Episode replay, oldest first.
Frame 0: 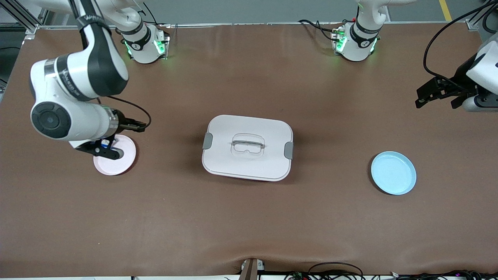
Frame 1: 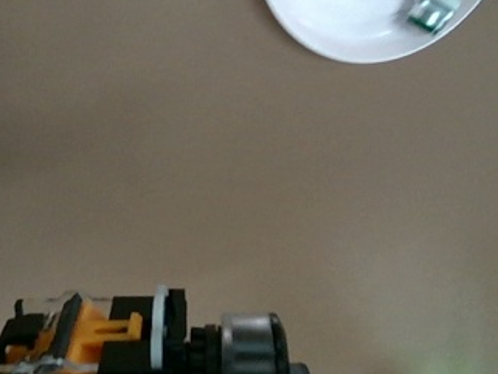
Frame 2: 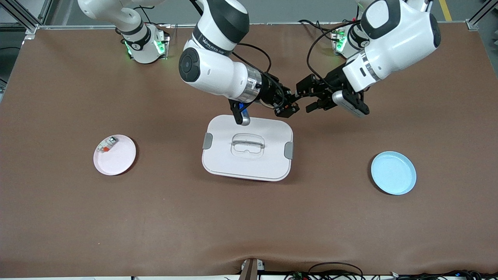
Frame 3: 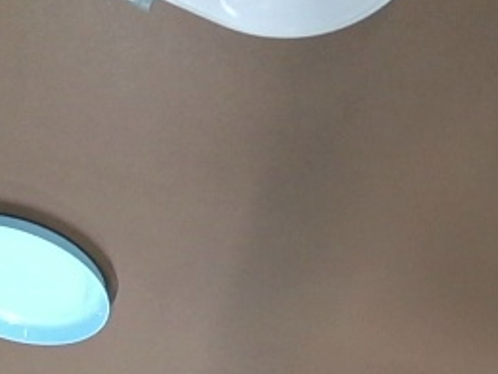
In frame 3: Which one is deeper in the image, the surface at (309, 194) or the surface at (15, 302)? The farther one is the surface at (15, 302).
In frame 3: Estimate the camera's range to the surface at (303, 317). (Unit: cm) 70cm or so.
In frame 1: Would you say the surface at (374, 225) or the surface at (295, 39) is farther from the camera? I'd go with the surface at (374, 225).
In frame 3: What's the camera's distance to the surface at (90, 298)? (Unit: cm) Estimated at 71cm.
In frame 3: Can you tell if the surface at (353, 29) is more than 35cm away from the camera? Yes.
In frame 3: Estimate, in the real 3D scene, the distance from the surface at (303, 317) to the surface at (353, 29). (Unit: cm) About 32cm apart.
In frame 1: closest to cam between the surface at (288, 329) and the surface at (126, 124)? Should be the surface at (126, 124).
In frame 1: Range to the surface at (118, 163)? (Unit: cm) About 45cm.
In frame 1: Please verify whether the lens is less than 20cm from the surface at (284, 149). No.
